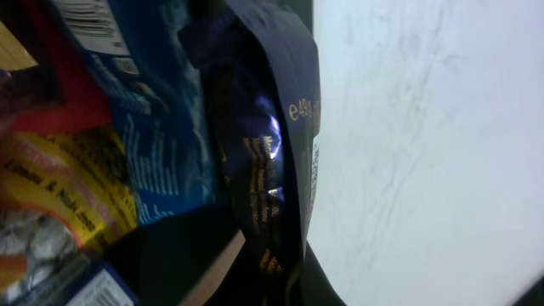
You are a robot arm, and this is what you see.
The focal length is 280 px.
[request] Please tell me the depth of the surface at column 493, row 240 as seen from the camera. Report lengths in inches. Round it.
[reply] 15
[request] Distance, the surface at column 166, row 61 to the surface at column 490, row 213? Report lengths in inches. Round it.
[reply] 17
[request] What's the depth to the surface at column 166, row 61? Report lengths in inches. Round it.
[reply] 4
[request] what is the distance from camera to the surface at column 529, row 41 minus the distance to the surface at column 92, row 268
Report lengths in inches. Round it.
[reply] 5
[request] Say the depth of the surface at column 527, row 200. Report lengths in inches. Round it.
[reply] 13
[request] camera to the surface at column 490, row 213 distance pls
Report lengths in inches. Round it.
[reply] 14
